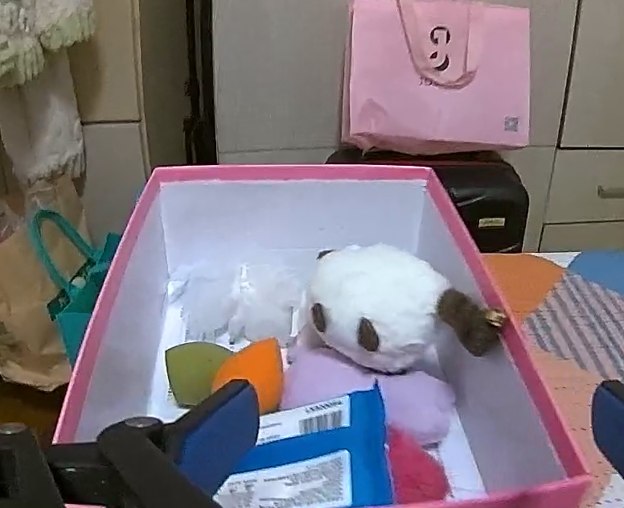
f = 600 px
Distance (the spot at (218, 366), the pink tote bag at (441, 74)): 30.1 in.
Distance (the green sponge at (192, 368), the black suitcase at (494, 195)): 29.4 in.
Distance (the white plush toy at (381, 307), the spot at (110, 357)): 5.8 in.
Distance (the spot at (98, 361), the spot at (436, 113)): 31.9 in.
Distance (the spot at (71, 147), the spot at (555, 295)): 40.2 in.
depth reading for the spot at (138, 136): 47.9 in.
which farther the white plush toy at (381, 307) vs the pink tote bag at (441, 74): The pink tote bag.
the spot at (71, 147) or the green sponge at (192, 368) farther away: The spot at (71, 147).
